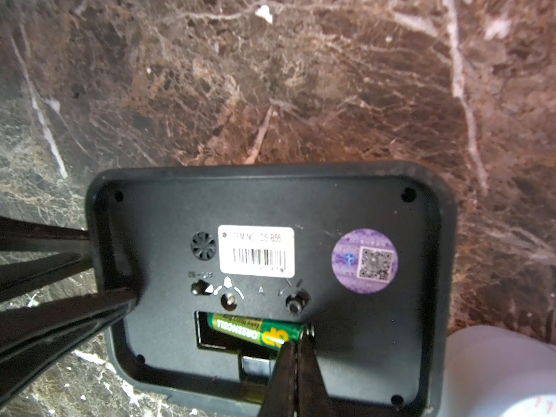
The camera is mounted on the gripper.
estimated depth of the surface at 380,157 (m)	0.112
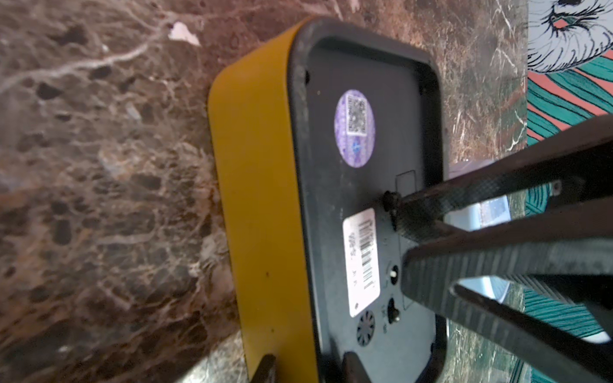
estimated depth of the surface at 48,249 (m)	0.069
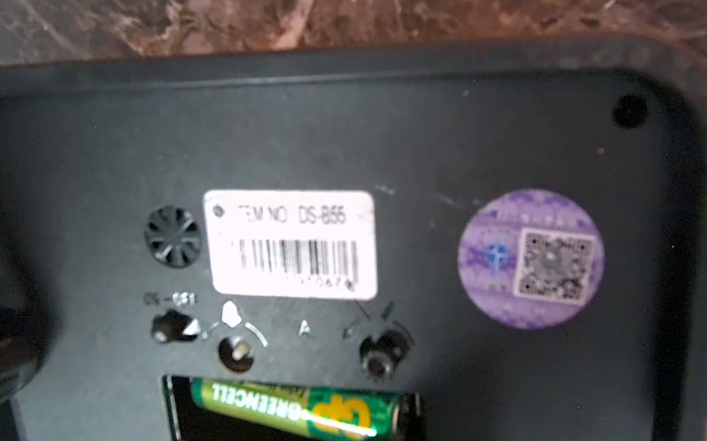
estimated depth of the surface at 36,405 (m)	0.110
